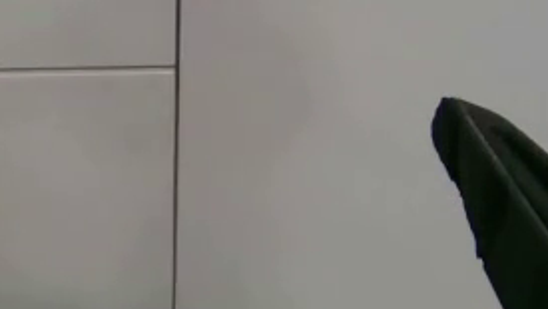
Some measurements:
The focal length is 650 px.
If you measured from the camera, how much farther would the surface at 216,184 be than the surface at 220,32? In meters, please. 0.074 meters more distance.
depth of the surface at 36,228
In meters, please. Maybe 0.389 meters.
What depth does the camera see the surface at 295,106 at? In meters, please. It's about 0.361 meters away.
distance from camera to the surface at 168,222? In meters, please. Somewhere near 0.406 meters.
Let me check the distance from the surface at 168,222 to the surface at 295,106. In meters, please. Roughly 0.113 meters in a straight line.
